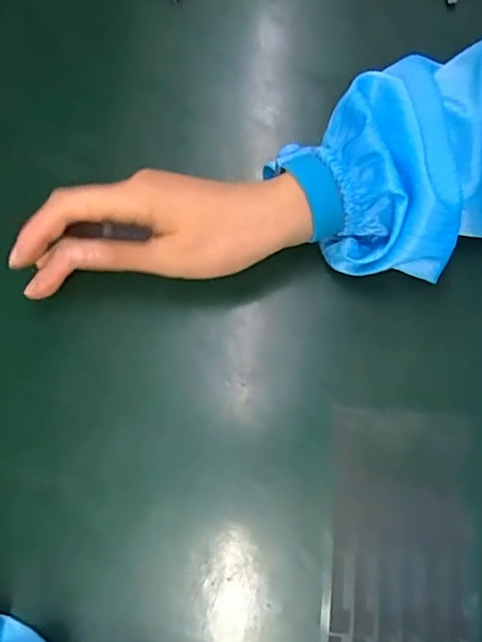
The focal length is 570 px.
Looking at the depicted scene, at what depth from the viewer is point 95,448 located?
35.0 cm

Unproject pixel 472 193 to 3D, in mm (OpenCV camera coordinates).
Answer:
(137, -76, 318)

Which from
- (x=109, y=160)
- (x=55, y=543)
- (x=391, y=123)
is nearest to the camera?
(x=391, y=123)

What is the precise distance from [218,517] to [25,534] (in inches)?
4.03

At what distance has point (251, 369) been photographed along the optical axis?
1.216 ft

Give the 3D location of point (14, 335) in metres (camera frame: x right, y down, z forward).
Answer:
(-0.130, 0.006, 0.353)

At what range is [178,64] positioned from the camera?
0.41 meters

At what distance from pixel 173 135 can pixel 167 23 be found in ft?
0.30

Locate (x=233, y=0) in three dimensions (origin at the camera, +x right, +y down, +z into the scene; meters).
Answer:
(-0.005, -0.245, 0.414)

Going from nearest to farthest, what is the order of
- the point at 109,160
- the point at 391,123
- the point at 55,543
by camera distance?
the point at 391,123
the point at 55,543
the point at 109,160

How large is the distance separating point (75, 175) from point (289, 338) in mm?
180

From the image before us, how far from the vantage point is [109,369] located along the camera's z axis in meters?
0.36

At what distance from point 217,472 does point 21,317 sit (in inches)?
5.79

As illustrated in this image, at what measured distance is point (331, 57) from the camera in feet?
1.32

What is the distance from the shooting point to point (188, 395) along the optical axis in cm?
36.4

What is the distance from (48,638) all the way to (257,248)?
22.2 cm

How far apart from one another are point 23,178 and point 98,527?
0.724 feet

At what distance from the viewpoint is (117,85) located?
0.41 metres

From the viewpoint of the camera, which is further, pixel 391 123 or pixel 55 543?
pixel 55 543

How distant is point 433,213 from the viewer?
29.9 centimetres

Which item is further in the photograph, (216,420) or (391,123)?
(216,420)

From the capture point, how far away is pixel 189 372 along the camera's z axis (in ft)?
1.20

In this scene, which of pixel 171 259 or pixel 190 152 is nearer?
pixel 171 259
